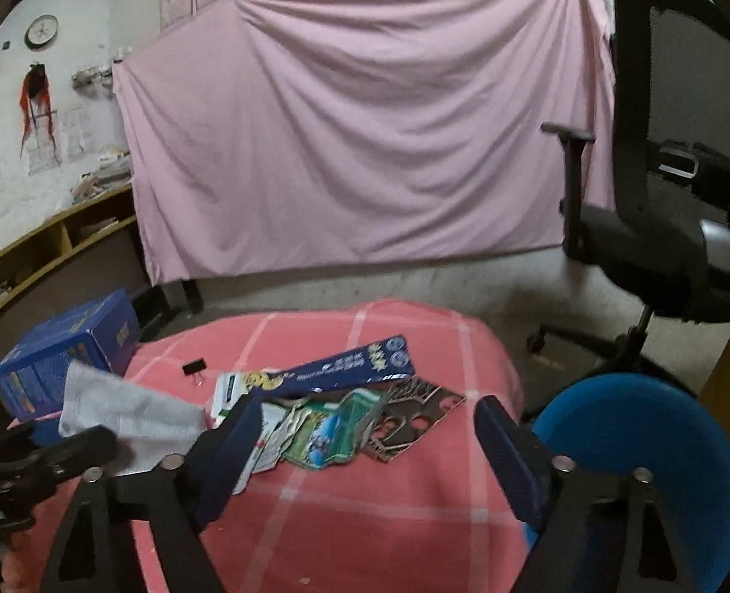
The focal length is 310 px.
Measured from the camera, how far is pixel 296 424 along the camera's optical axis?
0.190 m

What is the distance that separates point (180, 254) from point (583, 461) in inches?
55.10

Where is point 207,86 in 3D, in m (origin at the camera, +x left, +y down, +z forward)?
(0.570, -0.782, 0.840)

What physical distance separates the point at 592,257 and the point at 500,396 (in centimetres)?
44.6

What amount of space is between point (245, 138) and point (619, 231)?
3.629 ft

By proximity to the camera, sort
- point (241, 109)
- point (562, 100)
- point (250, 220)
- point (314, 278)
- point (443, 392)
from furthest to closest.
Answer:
point (314, 278)
point (250, 220)
point (241, 109)
point (562, 100)
point (443, 392)

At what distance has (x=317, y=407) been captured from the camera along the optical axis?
0.672ft

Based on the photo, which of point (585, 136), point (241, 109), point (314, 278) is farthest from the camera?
point (314, 278)

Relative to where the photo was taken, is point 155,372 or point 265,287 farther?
point 265,287

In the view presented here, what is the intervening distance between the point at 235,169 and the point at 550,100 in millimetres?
1089

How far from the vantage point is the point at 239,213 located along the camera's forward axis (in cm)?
107.4

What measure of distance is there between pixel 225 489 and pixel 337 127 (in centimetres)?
101.5

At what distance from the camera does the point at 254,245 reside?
3.710 feet

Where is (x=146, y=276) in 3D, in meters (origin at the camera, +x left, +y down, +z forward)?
(1.156, -0.126, 1.351)

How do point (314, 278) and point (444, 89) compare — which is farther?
point (314, 278)

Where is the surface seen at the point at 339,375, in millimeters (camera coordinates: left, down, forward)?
(17, 53, 207)

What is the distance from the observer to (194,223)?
3.569 ft

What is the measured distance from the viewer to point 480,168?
0.865 metres

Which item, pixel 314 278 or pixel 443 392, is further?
pixel 314 278

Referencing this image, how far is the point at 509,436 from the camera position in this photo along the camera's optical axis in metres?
0.079

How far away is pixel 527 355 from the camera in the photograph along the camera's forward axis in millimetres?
887

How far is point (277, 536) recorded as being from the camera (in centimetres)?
11.8

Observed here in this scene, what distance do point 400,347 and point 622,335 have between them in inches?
44.54
